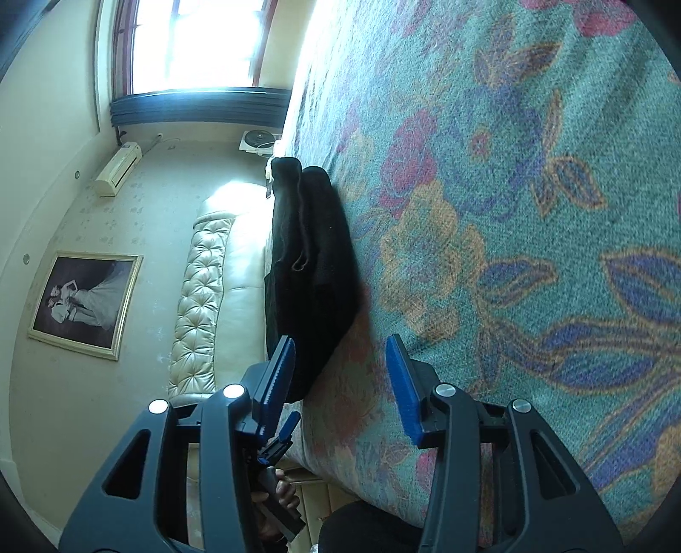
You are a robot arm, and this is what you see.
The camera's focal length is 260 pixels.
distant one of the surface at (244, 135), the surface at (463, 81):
the surface at (244, 135)
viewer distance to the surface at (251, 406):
7.4cm
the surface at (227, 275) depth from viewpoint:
149.6cm
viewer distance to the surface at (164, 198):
204.7cm
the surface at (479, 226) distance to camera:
8.3cm
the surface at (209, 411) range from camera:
6.2cm
